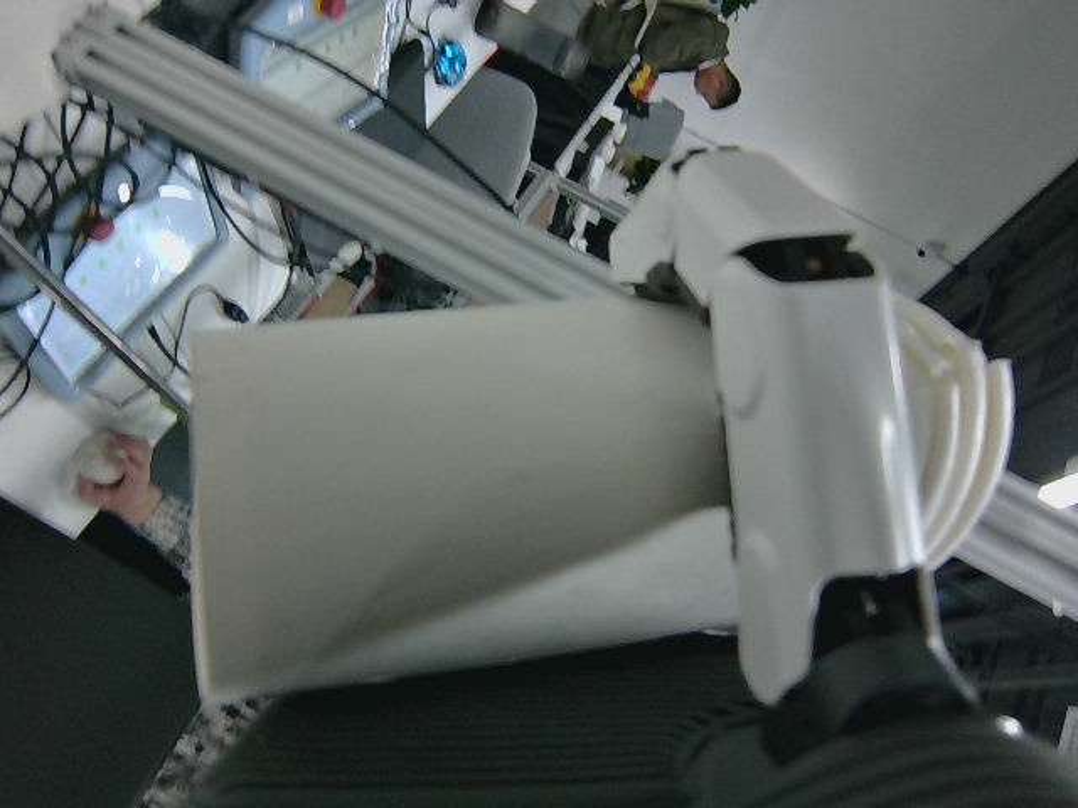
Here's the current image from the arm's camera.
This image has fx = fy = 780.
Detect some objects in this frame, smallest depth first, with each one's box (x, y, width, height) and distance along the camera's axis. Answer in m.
- aluminum profile beam: [958, 473, 120, 146]; 0.467 m
- aluminum profile beam: [54, 8, 569, 295]; 0.503 m

